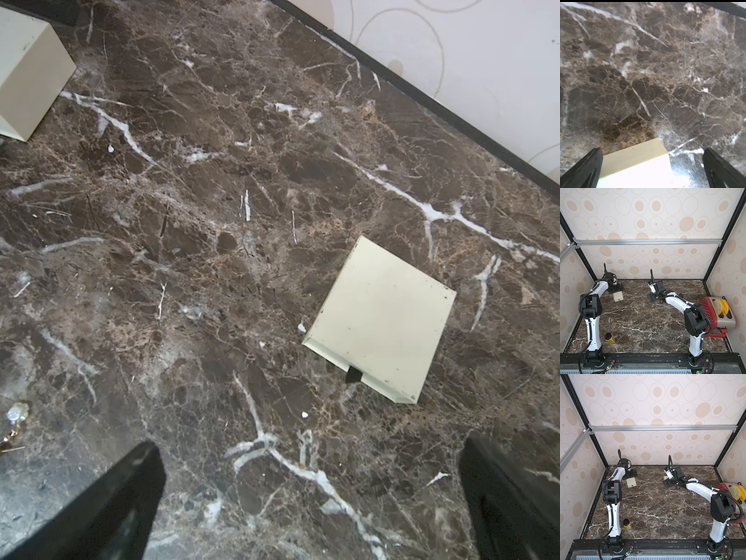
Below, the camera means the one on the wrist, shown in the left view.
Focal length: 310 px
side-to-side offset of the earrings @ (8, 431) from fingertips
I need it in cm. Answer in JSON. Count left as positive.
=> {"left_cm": 19.0}
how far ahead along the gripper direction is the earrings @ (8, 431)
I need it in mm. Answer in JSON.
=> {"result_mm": 70}
